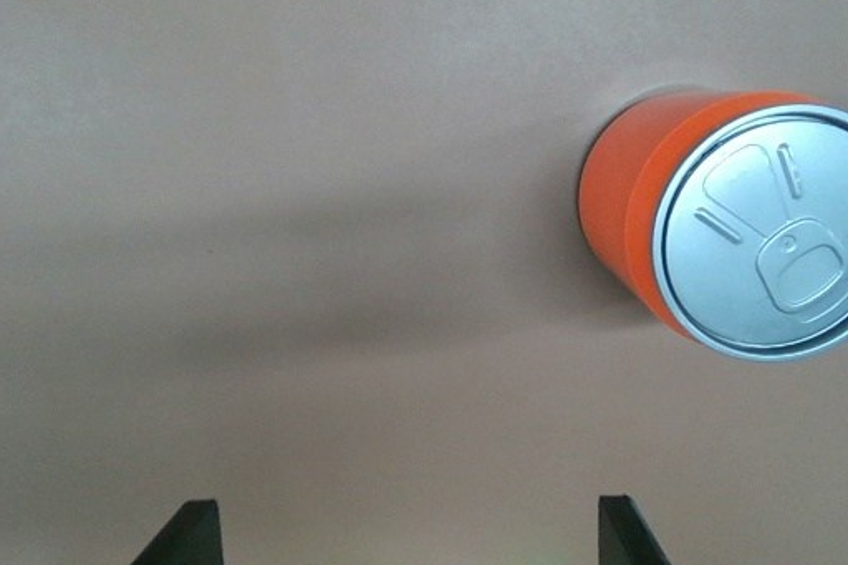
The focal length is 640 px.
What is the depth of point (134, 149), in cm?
58.5
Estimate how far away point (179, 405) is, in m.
0.652
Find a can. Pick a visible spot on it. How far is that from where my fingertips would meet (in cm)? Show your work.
Where the fingertips would meet: pixel (410, 506), depth ≈ 16.4 cm
Can: pixel (752, 212), depth ≈ 39.5 cm
Forward = object depth − fingertip depth = 39.5 − 16.4 = 23.1 cm
Right of the fingertips ≈ 19.6 cm
Down from the fingertips ≈ -9.7 cm
Straight-line distance = √(forward² + right² + down²) = √(23.1² + 19.6² + (-9.7)²) = 31.8 cm
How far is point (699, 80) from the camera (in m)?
0.566
